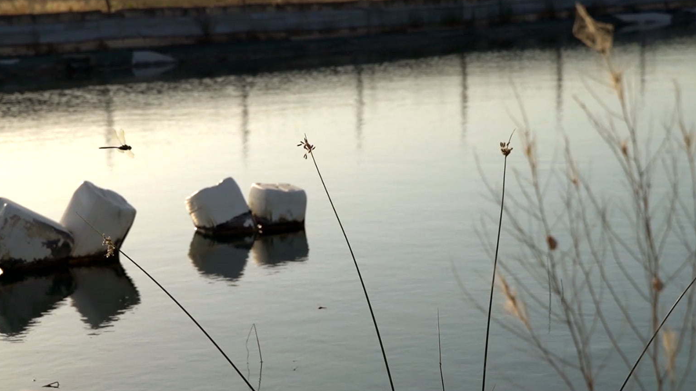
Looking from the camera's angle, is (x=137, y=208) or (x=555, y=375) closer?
(x=555, y=375)

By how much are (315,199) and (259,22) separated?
57.7 ft

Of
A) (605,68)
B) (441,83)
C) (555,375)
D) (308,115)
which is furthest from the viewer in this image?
(441,83)

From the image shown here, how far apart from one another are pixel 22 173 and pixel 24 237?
430cm

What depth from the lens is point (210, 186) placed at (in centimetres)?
947

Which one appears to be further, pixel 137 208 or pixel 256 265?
pixel 137 208

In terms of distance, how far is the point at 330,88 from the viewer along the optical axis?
18549 mm

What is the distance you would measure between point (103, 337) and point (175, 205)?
367cm

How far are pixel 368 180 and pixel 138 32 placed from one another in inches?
640

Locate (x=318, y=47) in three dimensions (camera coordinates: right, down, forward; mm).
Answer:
(-718, -3584, 26854)

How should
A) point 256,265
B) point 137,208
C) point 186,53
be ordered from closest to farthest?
point 256,265 → point 137,208 → point 186,53

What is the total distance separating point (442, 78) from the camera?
19.3 meters

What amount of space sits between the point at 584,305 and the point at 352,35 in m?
22.2

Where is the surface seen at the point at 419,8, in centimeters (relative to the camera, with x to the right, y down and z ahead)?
(189, -491, 2920)

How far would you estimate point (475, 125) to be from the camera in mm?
13459

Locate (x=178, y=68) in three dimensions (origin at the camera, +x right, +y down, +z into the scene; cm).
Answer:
(-377, -283, 2449)

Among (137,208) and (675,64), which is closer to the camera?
(137,208)

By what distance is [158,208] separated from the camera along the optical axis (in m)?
9.78

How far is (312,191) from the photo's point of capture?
33.3 feet

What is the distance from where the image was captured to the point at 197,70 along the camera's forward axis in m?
23.7

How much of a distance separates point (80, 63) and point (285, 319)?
19.1 m

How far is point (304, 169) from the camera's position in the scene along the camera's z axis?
1135 cm

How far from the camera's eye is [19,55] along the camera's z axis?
23.9 metres
